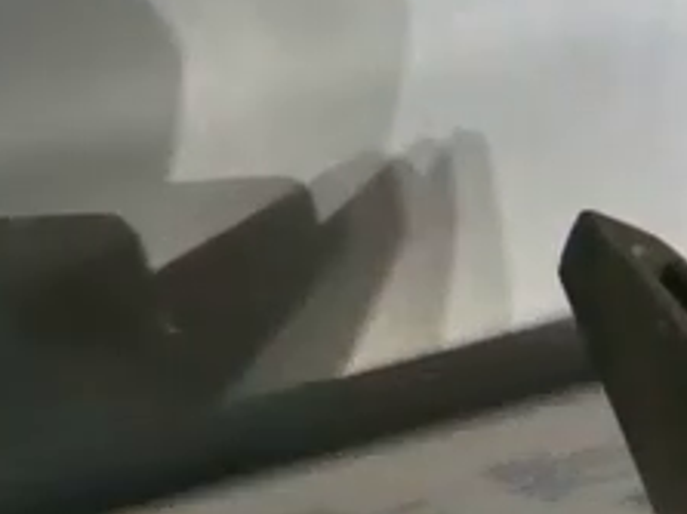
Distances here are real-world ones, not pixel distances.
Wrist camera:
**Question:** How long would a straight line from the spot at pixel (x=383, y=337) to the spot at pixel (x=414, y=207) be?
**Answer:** about 2.0 cm

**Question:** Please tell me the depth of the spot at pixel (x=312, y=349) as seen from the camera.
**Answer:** about 15.7 cm

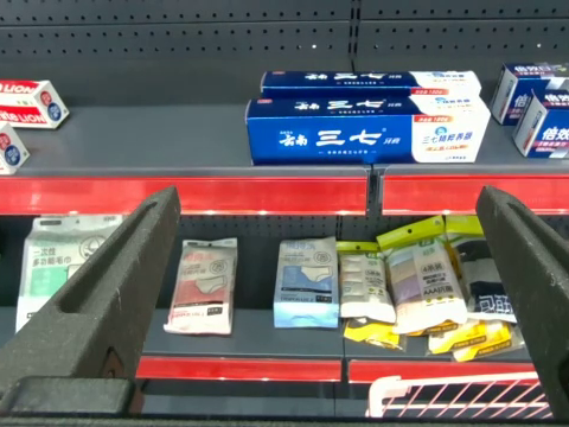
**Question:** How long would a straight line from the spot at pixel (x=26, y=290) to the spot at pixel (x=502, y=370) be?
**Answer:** about 87.0 cm

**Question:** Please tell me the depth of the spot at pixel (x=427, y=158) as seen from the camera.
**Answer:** about 38.4 cm

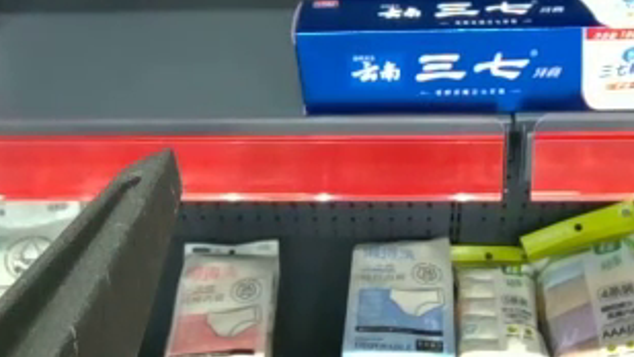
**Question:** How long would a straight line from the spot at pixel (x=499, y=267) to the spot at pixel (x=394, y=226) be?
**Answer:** about 13.7 cm

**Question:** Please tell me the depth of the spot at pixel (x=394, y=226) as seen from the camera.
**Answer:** about 83.3 cm

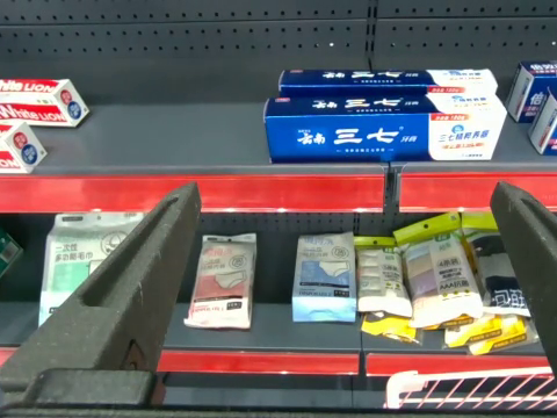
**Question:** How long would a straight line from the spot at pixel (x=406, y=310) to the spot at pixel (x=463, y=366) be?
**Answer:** about 13.6 cm

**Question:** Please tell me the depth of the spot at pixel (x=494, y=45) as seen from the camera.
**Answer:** about 56.0 cm

